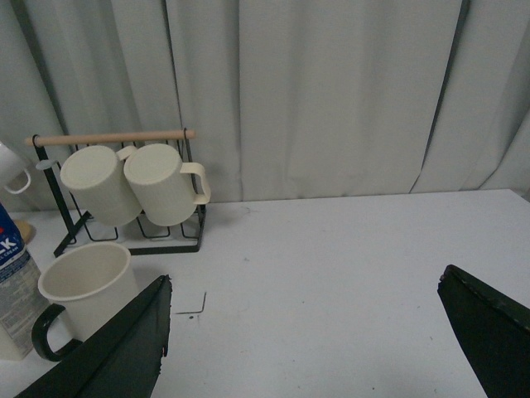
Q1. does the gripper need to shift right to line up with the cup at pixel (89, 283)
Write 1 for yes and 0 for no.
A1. 0

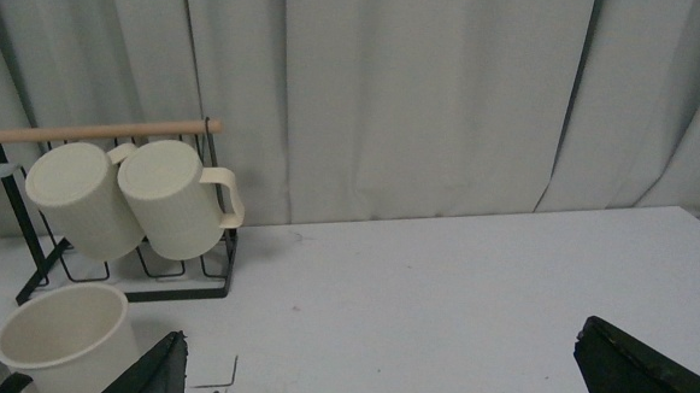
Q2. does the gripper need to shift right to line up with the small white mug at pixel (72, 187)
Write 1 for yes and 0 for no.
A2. 0

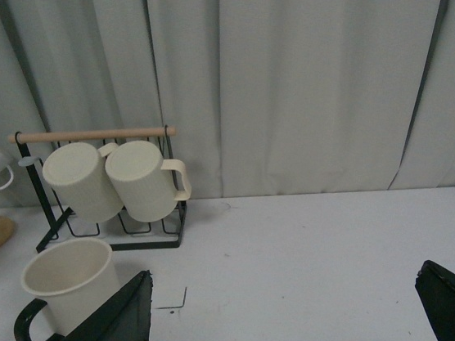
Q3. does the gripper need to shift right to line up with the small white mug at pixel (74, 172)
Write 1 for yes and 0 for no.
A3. 0

